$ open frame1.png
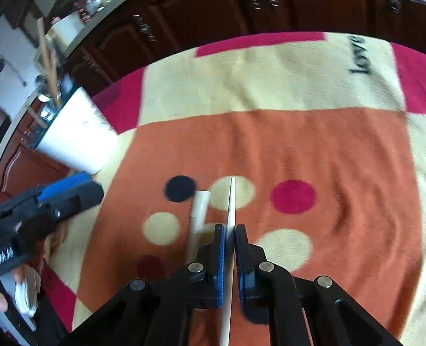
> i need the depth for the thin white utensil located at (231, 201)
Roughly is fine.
13 centimeters
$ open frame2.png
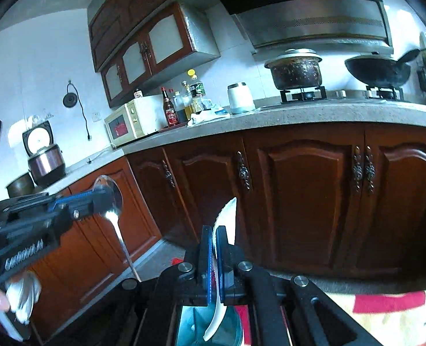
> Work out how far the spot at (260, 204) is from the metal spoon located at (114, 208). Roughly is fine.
59 centimeters
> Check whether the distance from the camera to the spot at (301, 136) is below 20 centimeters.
No
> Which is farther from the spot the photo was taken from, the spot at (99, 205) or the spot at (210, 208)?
The spot at (210, 208)
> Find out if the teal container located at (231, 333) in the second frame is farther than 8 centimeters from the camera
Yes
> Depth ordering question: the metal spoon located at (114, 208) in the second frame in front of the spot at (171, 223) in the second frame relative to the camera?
Yes
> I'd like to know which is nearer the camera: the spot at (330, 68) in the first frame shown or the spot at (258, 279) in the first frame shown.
The spot at (258, 279) in the first frame shown
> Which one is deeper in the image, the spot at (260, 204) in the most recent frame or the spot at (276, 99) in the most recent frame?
The spot at (276, 99) in the most recent frame
